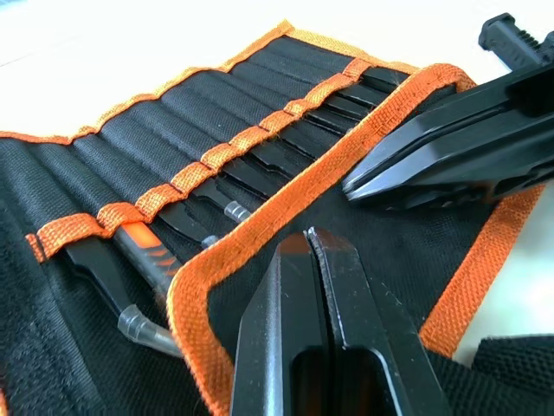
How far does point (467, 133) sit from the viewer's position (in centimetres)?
10.2

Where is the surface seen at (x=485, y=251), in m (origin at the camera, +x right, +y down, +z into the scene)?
(0.066, 0.015, 0.107)

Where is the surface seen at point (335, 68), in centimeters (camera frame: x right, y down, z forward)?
(2.9, -6.9, 17.0)

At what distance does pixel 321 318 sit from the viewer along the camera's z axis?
6.0 cm

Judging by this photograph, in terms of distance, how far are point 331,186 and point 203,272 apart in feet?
0.180

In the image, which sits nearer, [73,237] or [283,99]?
[73,237]

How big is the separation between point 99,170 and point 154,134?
0.027m

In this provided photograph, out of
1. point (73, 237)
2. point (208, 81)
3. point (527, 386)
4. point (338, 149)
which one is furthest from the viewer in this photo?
point (208, 81)

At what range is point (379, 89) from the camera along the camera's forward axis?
15.8cm

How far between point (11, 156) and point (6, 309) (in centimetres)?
6.6

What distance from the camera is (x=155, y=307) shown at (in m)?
0.090

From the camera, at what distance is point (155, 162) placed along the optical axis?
12.9 centimetres

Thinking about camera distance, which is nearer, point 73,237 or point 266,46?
point 73,237

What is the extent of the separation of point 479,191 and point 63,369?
0.405 feet

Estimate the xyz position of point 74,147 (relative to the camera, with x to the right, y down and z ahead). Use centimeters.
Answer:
(-8.4, -2.4, 13.8)

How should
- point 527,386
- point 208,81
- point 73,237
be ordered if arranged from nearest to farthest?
point 527,386 → point 73,237 → point 208,81

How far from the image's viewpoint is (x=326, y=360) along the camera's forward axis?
5.6cm

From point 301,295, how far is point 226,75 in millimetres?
138

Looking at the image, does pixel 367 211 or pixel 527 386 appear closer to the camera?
pixel 527 386

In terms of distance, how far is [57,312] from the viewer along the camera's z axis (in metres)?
0.085

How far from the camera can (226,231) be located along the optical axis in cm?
11.0

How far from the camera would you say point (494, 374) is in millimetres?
81

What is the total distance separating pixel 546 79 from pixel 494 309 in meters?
0.072
